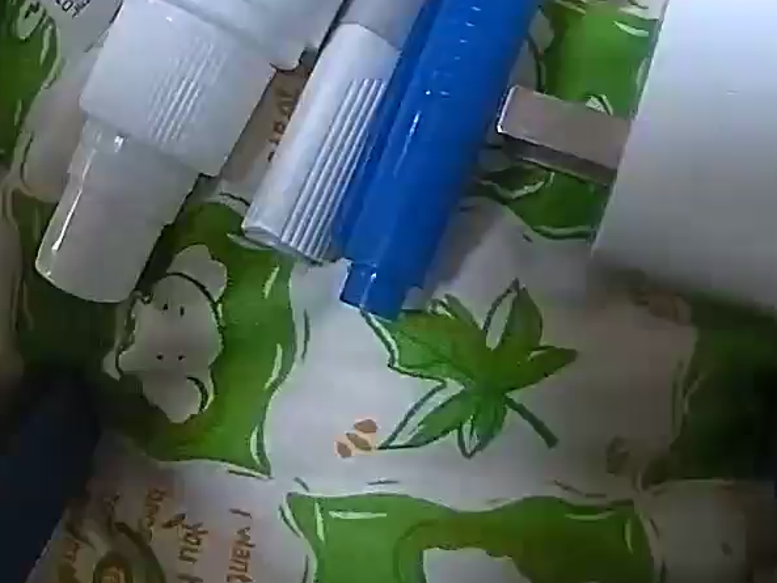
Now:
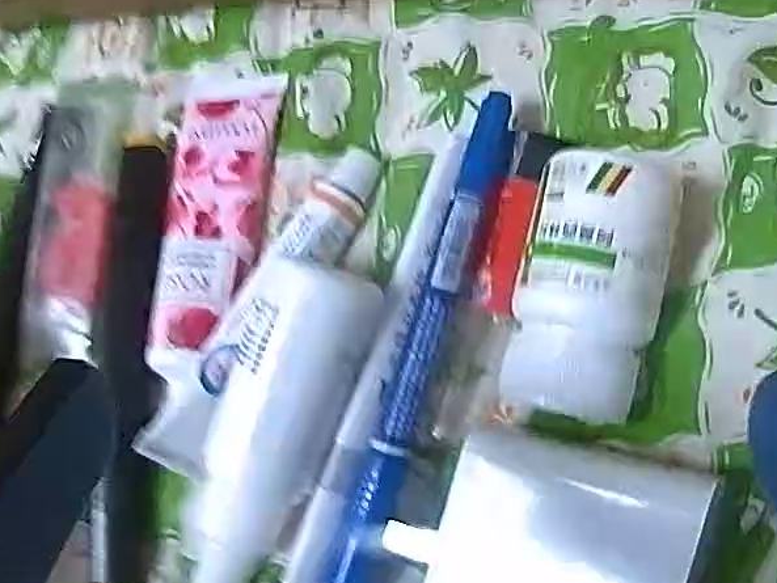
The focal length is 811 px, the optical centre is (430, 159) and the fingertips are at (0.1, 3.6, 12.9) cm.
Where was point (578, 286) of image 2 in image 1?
out of view
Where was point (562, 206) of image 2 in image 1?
out of view
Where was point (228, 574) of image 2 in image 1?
[135, 204]
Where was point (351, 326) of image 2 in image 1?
out of view
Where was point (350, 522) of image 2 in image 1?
[413, 94]
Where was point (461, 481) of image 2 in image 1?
out of view
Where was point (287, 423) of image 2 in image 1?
out of view
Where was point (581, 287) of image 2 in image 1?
out of view
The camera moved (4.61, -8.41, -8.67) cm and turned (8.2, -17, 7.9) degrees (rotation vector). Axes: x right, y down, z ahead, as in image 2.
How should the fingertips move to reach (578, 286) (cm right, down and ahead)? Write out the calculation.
Match in image 1: out of view, so can't triangulate
Estimated depth ≈ 16.6 cm
Right of the camera = (x - centre x) · depth / focal length = (578 - 430) · 16.6 / 811 = 3.0 cm
Down from the camera = (y - centre y) · depth / focal length = (286 - 159) · 16.6 / 811 = 2.6 cm
From the fingertips = (right, down, depth) - fingertips = (3.0, 2.6, 16.6) - (0.1, 3.6, 12.9) = (2.9, -1.0, 3.7) cm
If I closed now, would that point be between the fingertips? no
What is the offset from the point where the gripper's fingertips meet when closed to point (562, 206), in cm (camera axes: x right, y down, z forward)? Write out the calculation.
Match in image 1: out of view, so can't triangulate
Estimated depth ≈ 17.4 cm
Right of the camera = (x - centre x) · depth / focal length = (562 - 430) · 17.4 / 811 = 2.8 cm
Down from the camera = (y - centre y) · depth / focal length = (206 - 159) · 17.4 / 811 = 1.0 cm
From the fingertips = (right, down, depth) - fingertips = (2.8, 1.0, 17.4) - (0.1, 3.6, 12.9) = (2.7, -2.6, 4.5) cm
If I closed now, would that point be between the fingertips? no
